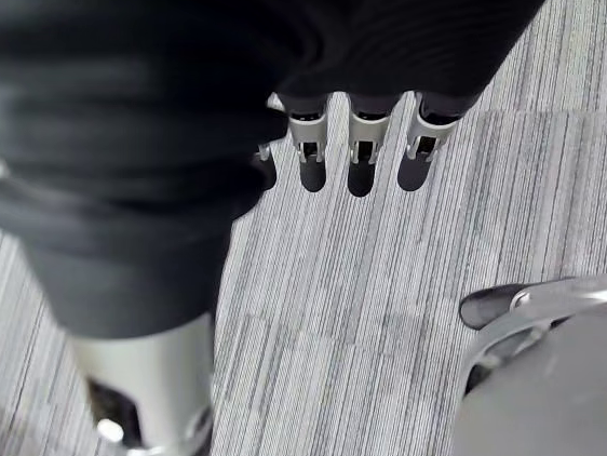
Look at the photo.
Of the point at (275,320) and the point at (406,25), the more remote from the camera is the point at (275,320).
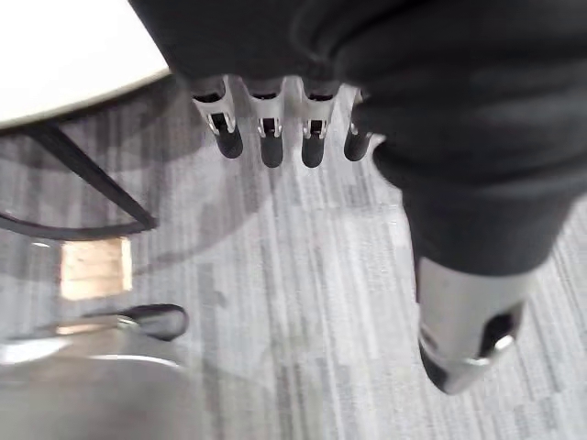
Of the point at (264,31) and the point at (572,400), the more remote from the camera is the point at (572,400).
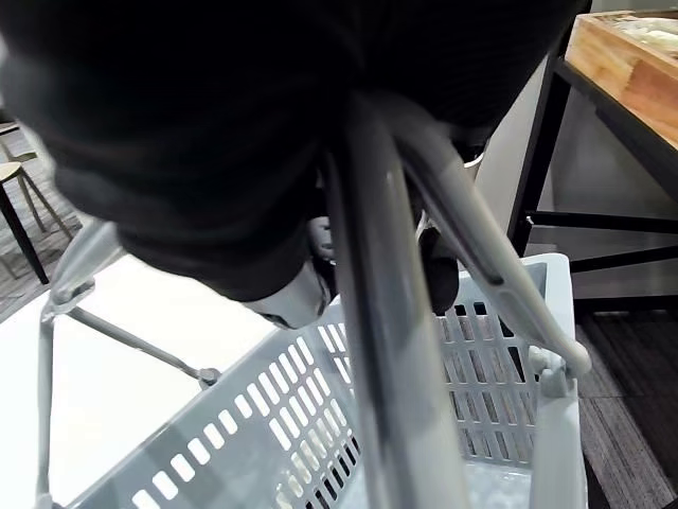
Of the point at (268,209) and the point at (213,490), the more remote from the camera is the point at (213,490).
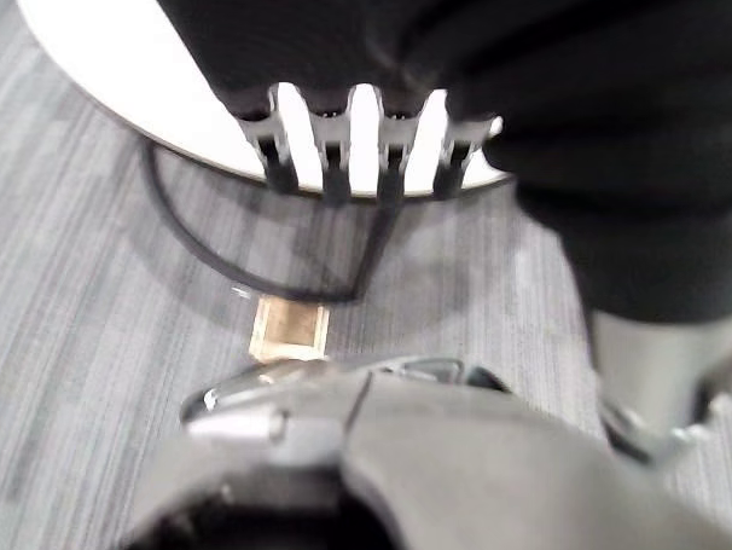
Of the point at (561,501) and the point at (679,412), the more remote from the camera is the point at (561,501).
